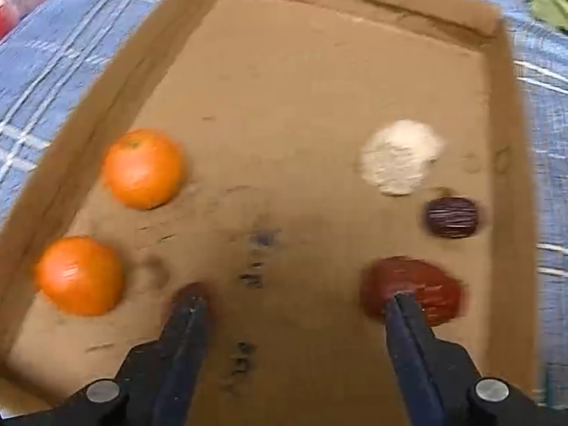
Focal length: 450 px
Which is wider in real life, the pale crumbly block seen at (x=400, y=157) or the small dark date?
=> pale crumbly block
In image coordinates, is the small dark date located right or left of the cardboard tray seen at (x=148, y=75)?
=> right
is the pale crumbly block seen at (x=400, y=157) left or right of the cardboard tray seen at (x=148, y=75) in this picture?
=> right
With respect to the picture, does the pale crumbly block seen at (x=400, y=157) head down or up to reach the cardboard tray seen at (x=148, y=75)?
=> up
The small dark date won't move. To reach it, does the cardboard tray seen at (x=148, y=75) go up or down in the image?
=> down
